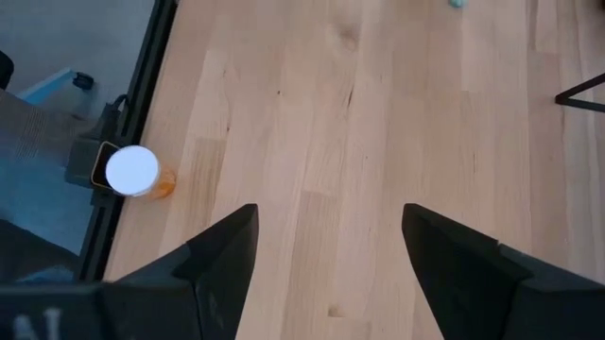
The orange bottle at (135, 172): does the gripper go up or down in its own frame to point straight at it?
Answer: down
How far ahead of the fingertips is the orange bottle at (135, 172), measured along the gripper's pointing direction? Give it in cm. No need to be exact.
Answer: roughly 16 centimetres
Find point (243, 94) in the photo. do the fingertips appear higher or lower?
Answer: lower
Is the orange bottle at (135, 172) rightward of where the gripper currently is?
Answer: no
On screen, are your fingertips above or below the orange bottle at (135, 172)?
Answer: below
